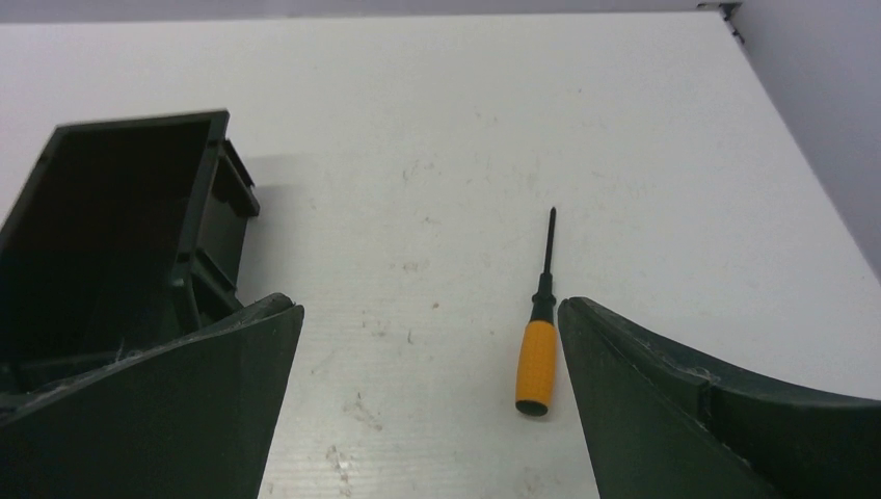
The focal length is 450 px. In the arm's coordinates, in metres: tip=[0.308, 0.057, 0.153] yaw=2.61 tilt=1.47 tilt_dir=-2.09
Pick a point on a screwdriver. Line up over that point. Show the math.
Screwdriver: at (536, 368)
Spot straight below the gripper: (442, 417)
Error right in the image ≈ 0.055 m
Error up in the image ≈ 0.022 m
Image right, in the arm's axes = (cos(yaw), sin(yaw)) = (cos(2.61), sin(2.61)) = (-0.862, 0.507)
Image up, in the arm's axes = (-sin(yaw), cos(yaw)) = (-0.507, -0.862)
Move = error right × image right + error up × image up = 0.055 × (-0.862, 0.507) + 0.022 × (-0.507, -0.862) = (-0.059, 0.009) m
Goal = tip + move = (0.308, 0.057) + (-0.059, 0.009) = (0.249, 0.066) m
Length of the move = √((-0.059)² + 0.009²) = 0.060 m
Lined up before the move (within 0.02 m)? 0.060 ≥ 0.02, so no
